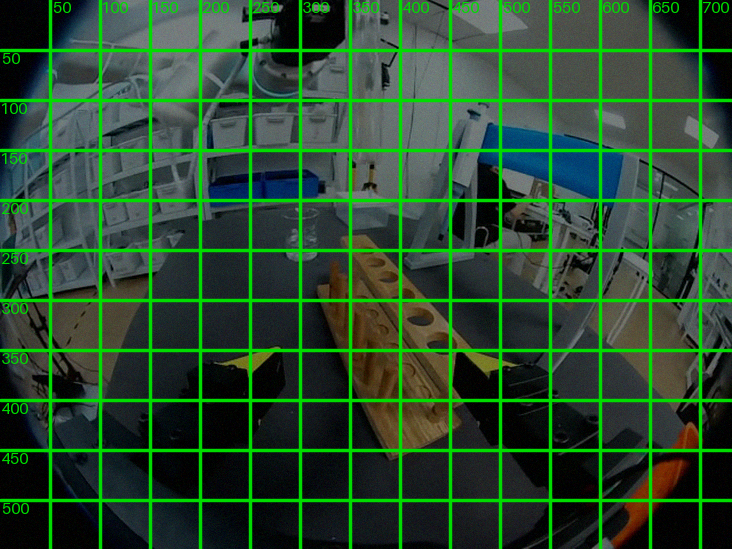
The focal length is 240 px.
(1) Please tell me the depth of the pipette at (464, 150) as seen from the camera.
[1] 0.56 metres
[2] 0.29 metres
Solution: 2
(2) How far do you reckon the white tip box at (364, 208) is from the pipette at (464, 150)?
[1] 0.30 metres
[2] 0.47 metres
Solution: 1
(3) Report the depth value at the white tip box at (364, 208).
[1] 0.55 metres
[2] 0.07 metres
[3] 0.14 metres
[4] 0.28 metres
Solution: 1
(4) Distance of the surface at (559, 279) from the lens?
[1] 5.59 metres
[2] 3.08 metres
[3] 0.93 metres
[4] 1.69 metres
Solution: 4
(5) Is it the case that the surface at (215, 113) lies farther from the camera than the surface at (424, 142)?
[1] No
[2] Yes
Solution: 1
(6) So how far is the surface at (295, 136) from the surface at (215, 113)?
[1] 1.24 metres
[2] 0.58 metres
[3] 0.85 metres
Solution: 3
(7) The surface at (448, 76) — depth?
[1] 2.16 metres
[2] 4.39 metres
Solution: 1
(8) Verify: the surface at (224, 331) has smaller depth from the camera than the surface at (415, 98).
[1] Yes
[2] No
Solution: 1
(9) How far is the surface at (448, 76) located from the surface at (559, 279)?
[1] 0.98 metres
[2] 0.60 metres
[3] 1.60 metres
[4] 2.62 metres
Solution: 4
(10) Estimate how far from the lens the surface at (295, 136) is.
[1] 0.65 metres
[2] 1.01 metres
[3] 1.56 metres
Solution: 3
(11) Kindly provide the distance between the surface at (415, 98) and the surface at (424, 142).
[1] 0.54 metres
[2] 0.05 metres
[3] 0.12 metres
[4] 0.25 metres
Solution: 1
